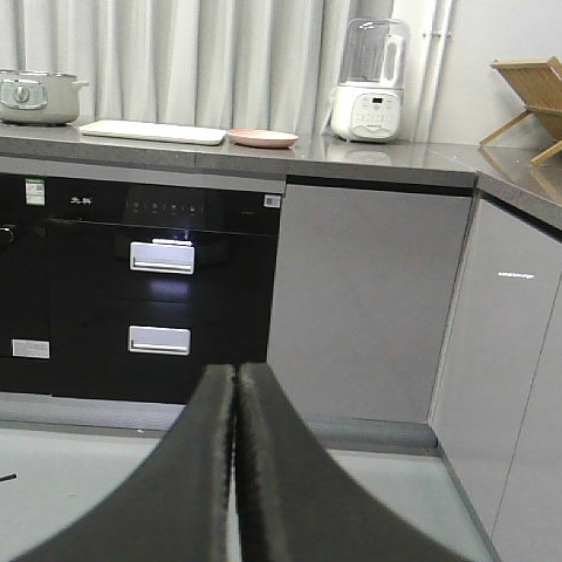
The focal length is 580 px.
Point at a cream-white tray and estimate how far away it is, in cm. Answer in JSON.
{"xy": [151, 131], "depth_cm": 163.8}
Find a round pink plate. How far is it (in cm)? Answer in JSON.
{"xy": [262, 139], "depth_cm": 151.8}
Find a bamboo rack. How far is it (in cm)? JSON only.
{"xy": [555, 105], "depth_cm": 170.0}
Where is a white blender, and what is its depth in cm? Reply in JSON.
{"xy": [370, 80], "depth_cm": 182.7}
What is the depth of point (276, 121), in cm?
201.3
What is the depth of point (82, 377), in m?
1.622
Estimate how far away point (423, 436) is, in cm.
167.9
